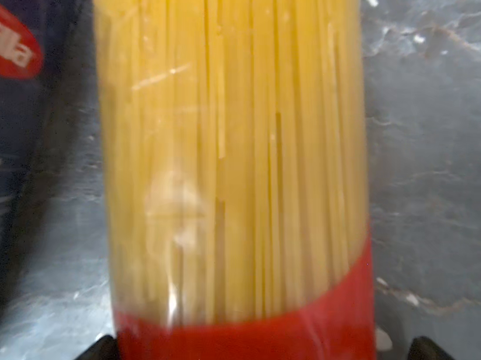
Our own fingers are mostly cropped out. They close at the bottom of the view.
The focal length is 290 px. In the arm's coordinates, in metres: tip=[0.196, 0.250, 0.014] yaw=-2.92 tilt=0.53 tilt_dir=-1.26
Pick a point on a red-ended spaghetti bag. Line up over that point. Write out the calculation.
Red-ended spaghetti bag: at (237, 147)
Spot straight below the gripper: (265, 337)
Gap right in the image ≈ -0.004 m
Gap up in the image ≈ 0.057 m
Image right, in the arm's axes = (cos(yaw), sin(yaw)) = (cos(-2.92), sin(-2.92)) = (-0.976, -0.220)
Image up, in the arm's axes = (-sin(yaw), cos(yaw)) = (0.220, -0.976)
Move = gap right * image right + gap up * image up = -0.004 * (-0.976, -0.220) + 0.057 * (0.220, -0.976) = (0.016, -0.055) m
New position = tip + move = (0.196, 0.250) + (0.016, -0.055) = (0.212, 0.195) m
Distance to move = sqrt(0.016^2 + (-0.055)^2) = 0.057 m
Already lined up (within 0.02 m)? 0.057 >= 0.02, so no
